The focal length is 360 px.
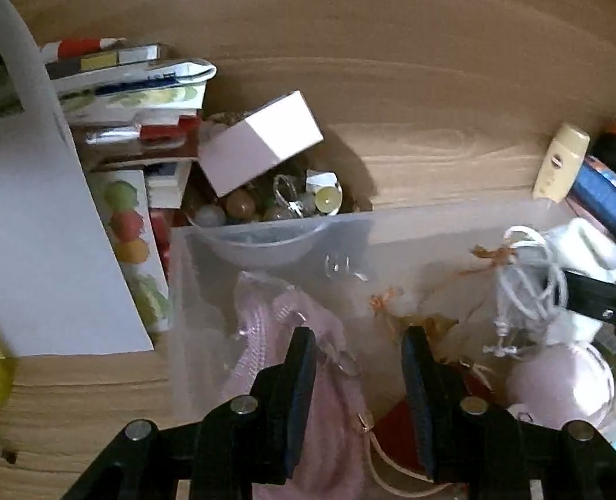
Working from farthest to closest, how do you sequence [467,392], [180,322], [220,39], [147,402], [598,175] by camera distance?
[598,175]
[220,39]
[147,402]
[180,322]
[467,392]

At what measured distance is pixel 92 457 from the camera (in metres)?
0.147

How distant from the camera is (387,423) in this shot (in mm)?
154

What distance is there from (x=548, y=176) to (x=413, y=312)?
0.811 ft

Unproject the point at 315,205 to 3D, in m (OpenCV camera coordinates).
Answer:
(0.005, -0.028, 0.227)

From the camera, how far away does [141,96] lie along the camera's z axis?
14.2 centimetres

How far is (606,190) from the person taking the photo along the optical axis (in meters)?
0.274

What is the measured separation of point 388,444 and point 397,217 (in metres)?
0.121

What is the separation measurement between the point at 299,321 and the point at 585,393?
0.148m

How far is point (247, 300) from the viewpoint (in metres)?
0.159

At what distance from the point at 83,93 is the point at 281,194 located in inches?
5.16

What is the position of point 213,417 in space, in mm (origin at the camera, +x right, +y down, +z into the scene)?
(-23, 39, 76)

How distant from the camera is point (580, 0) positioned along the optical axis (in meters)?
0.211

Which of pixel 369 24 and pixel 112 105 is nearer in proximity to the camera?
pixel 112 105

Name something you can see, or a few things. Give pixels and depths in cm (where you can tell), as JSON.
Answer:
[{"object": "white drawstring pouch", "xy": [587, 243], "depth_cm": 12.8}, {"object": "pink pouch", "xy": [274, 336], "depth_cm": 15.2}, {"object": "pink box", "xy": [261, 139], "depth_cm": 19.7}, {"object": "clear plastic bin", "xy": [198, 254]}]

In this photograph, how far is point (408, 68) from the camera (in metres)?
0.254

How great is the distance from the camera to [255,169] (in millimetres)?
205

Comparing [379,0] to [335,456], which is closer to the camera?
[335,456]
